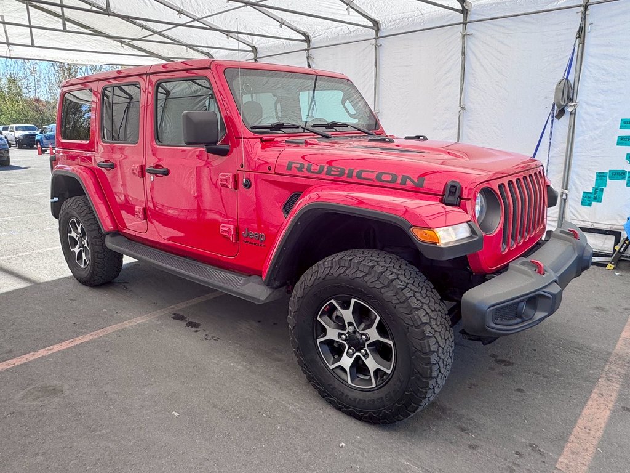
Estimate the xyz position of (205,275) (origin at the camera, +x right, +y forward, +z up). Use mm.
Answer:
(-763, 3264, -271)

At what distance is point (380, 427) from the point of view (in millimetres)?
2506

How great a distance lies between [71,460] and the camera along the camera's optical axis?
7.28ft

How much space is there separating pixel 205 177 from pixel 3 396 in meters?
1.76

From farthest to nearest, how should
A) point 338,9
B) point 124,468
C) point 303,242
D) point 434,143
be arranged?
1. point 338,9
2. point 434,143
3. point 303,242
4. point 124,468

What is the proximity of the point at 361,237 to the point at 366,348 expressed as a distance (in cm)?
74

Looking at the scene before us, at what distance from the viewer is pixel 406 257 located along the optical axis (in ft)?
9.09

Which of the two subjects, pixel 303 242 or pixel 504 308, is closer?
pixel 504 308

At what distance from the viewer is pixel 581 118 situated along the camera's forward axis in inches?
224

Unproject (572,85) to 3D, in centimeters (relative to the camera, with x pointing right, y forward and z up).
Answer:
(310, 565, 181)

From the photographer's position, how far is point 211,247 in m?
3.30

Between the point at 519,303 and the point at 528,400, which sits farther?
the point at 528,400

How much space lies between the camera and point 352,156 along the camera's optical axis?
2600 millimetres

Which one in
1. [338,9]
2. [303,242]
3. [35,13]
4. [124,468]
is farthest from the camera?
[35,13]

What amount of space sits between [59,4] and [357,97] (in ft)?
20.1

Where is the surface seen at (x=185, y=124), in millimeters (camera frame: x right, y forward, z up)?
(-758, 2748, 653)

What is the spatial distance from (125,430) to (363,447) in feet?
4.04

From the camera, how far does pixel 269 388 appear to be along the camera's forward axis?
2.85 metres

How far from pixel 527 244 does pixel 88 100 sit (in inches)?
152

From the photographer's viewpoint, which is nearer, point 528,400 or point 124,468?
point 124,468

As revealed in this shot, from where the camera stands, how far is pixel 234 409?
8.62 feet

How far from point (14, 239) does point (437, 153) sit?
6003 millimetres

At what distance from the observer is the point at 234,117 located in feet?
9.92
